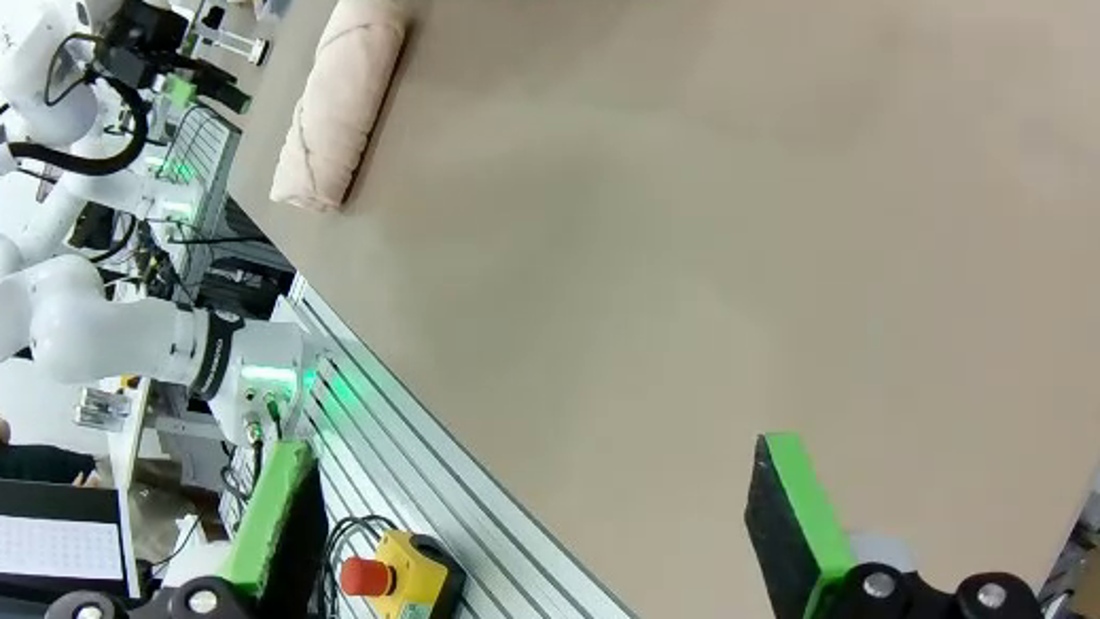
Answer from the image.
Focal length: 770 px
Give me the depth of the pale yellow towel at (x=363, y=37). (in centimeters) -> Close to 68.6 cm.
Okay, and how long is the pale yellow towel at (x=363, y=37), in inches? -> 8.2 in, roughly.
